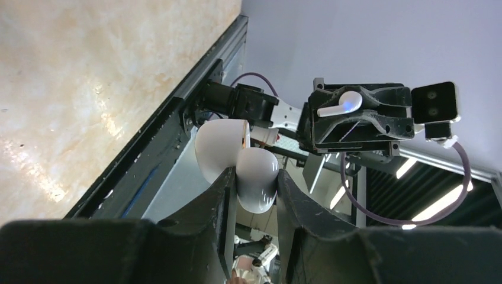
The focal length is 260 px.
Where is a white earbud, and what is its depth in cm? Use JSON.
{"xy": [351, 97], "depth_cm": 18.3}
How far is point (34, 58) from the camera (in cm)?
18.8
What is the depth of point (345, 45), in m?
0.70
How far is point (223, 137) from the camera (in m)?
0.14
